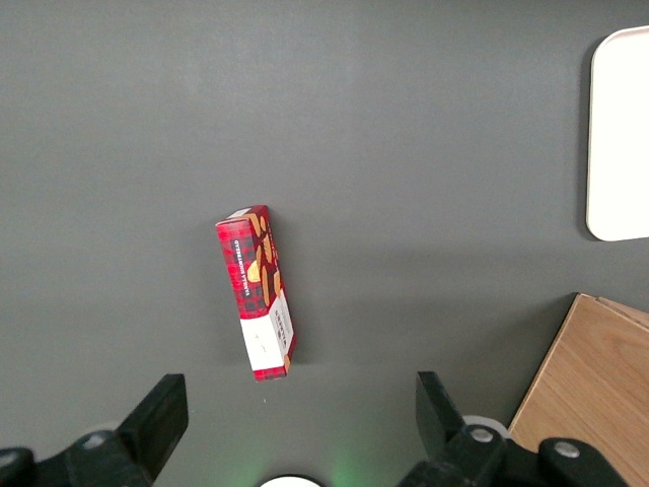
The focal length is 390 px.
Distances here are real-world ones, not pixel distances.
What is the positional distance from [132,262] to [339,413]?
397 millimetres

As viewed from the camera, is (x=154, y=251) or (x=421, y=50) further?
(x=154, y=251)

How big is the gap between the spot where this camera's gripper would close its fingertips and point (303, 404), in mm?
508

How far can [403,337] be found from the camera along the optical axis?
0.60 meters

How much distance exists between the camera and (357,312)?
0.59 meters

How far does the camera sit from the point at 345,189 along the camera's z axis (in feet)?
1.78

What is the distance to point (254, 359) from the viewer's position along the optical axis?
1.644ft

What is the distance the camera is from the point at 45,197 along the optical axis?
556 millimetres

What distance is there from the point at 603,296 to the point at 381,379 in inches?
13.74

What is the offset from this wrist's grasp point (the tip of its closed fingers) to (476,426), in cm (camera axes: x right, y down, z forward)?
(5.2, -0.5, -5.9)

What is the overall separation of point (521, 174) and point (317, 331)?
0.36m

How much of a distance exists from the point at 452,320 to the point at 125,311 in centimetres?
49.7

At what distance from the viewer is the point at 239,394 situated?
2.066ft

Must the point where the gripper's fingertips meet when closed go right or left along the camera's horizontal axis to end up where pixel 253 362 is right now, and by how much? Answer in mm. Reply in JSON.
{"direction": "left", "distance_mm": 83}

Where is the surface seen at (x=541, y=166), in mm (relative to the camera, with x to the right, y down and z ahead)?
(288, -110, 527)

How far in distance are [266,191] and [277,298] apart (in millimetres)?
149

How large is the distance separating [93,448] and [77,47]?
0.57m

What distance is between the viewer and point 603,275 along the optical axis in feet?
1.84

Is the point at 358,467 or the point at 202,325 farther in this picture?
the point at 358,467

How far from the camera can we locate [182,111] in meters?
0.52

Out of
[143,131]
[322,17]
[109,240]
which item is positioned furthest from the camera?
[109,240]

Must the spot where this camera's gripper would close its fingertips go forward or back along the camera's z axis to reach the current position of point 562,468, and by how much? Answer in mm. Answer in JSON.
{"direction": "back", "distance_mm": 75}

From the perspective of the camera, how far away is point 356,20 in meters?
0.49

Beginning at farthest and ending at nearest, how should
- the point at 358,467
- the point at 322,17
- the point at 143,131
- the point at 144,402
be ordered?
the point at 358,467 > the point at 143,131 > the point at 322,17 > the point at 144,402

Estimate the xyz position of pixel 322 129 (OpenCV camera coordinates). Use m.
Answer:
(-0.006, -0.159, 0.523)

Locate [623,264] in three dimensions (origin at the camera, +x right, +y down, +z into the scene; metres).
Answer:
(0.422, 0.022, 0.558)
